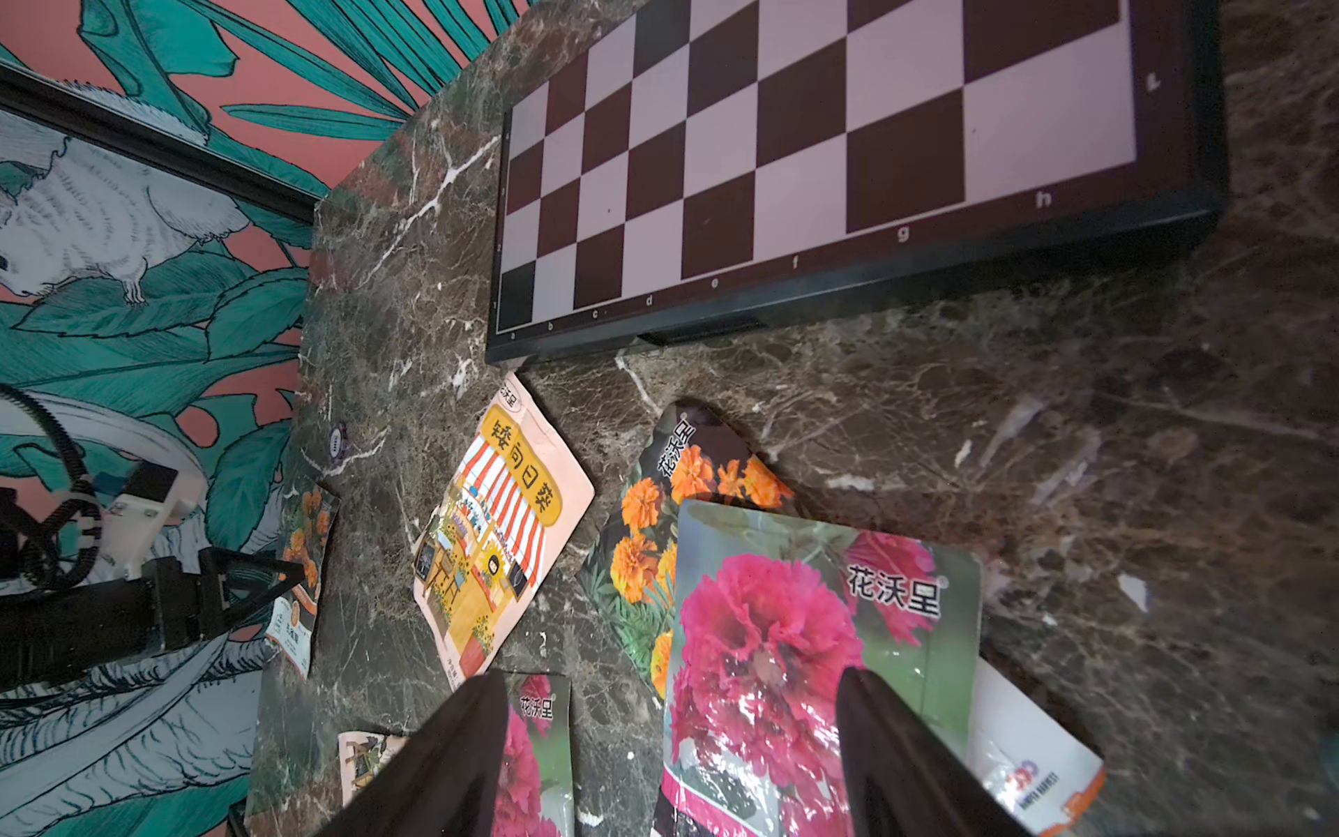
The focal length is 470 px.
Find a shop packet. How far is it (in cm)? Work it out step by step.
Pixel: (806, 600)
Endpoints: (668, 668), (972, 694)
Size in pixels = √((972 - 668)² + (694 - 668)²) = 305 px
Real size ≈ 11.1 cm
Depth = focal length · real size / size in pixels = 470 · 11.1 / 305 = 17.1 cm
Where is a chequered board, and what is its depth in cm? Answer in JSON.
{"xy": [746, 132], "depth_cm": 17.3}
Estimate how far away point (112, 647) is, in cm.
32.7
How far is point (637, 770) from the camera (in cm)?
21.0
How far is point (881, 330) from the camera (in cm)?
16.5
